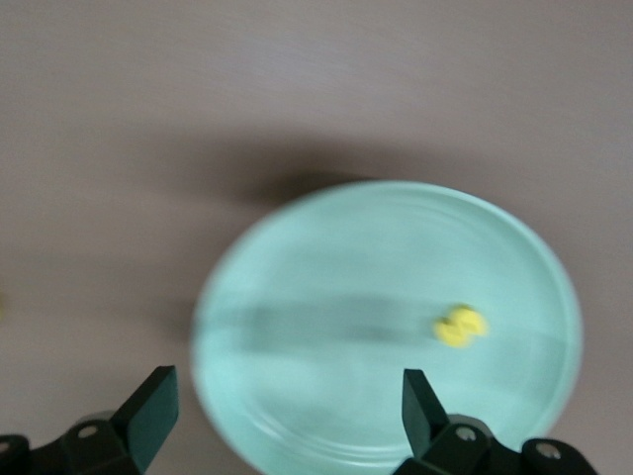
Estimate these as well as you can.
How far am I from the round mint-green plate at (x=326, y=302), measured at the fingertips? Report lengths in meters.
0.054

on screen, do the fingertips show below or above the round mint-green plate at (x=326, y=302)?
below

